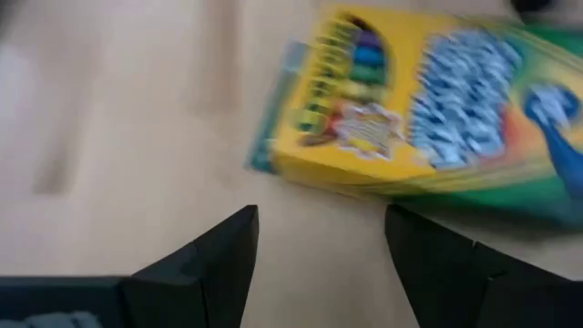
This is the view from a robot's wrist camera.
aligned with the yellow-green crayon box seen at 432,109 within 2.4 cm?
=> No
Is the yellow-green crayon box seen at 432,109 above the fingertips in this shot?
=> Yes.
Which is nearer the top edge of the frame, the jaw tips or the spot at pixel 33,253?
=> The jaw tips.
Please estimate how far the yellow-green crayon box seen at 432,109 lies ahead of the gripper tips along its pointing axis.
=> 5 mm.
